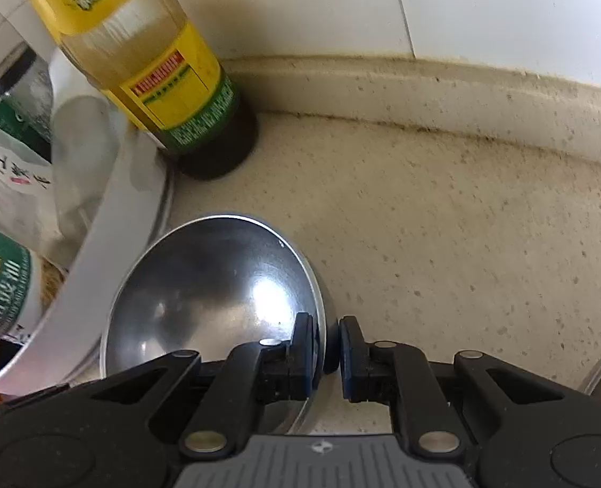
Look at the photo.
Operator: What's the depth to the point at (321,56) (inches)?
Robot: About 8.9 inches from the camera.
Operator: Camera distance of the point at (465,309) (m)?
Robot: The point at (465,309) sits about 0.174 meters away.
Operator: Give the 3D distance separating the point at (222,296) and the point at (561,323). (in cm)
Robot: Roughly 15.8 centimeters in a straight line.
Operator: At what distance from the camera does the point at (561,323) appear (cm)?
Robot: Estimated at 15.2 centimeters.
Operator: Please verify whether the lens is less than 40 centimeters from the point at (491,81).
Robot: Yes.
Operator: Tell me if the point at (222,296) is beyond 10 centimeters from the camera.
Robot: Yes.
